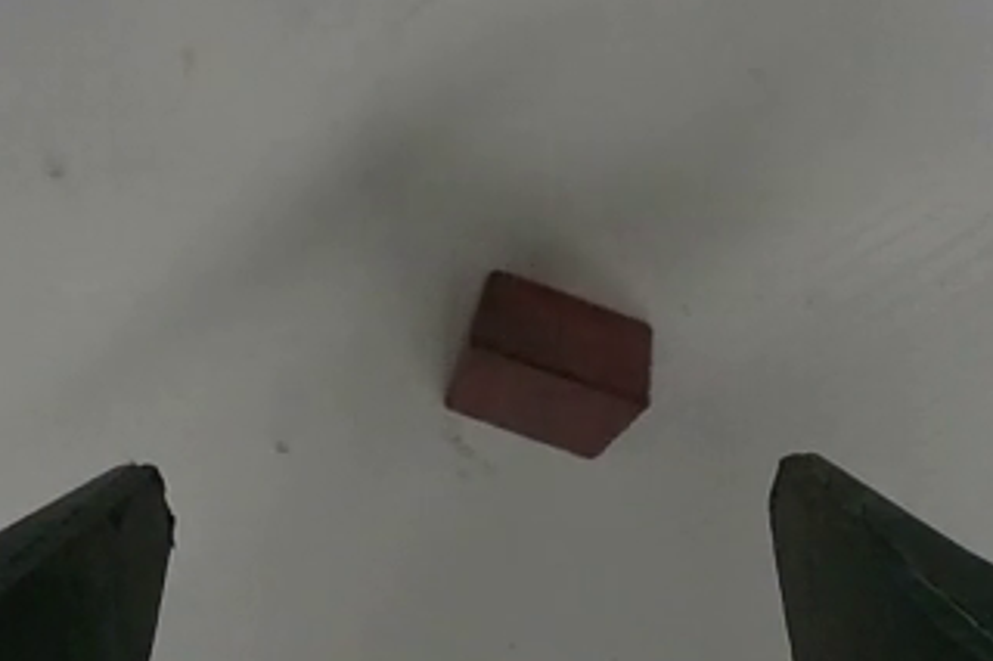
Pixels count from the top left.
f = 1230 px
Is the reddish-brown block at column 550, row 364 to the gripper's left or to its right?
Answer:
right
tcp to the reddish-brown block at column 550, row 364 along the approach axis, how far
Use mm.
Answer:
37
